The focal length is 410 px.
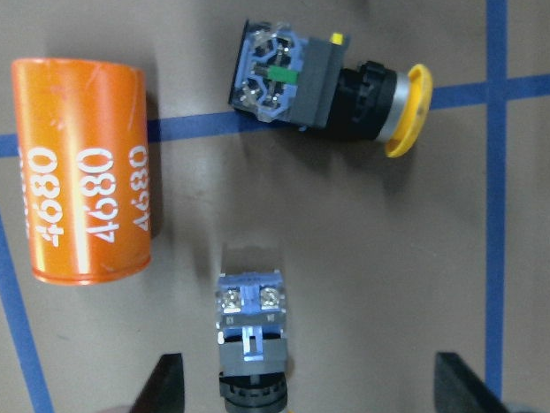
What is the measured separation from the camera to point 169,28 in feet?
0.579

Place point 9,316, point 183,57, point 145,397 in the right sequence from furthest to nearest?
point 9,316 → point 183,57 → point 145,397

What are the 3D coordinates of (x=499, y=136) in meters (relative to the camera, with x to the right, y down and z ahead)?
(0.108, -0.034, 0.195)

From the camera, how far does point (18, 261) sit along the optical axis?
0.194 metres

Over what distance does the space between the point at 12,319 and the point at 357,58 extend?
0.206 meters

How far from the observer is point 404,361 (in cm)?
21.9

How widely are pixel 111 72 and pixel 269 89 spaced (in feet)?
0.187

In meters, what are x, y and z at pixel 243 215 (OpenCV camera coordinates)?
(-0.015, 0.004, 0.196)

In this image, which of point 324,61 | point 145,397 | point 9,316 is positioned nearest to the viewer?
point 145,397

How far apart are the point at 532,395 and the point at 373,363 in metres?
0.098

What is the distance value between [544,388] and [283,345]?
0.166 metres

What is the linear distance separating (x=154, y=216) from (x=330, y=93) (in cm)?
9.8

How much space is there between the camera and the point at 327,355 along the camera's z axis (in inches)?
8.47

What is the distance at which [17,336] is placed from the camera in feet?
0.663

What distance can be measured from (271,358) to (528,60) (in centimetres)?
17.9

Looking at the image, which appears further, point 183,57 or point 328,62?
point 183,57

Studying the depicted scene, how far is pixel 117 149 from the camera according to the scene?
0.148m

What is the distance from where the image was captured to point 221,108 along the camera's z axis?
0.185 metres

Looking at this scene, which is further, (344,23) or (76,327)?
(76,327)

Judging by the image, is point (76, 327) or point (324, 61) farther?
point (76, 327)

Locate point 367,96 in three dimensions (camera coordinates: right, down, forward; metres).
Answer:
(0.036, -0.043, 0.159)

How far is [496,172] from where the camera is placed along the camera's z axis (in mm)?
199

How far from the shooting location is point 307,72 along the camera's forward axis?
157mm
